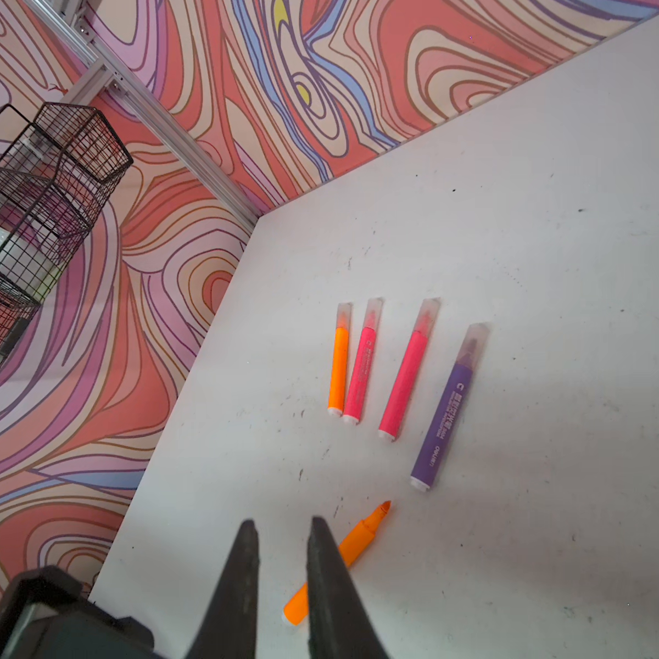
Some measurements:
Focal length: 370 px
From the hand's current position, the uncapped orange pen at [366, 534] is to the right.
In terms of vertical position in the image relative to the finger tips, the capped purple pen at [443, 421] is further up.
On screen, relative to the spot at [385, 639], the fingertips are higher.
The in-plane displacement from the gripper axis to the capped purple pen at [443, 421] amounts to 12.8 cm to the right and 10.6 cm down.
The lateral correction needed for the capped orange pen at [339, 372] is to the right.
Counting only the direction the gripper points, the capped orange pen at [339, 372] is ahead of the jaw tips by 27.5 cm.
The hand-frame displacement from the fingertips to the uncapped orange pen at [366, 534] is 6.5 cm to the right, 17.6 cm down and 13.0 cm forward.
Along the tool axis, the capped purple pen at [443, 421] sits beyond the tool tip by 17.3 cm.
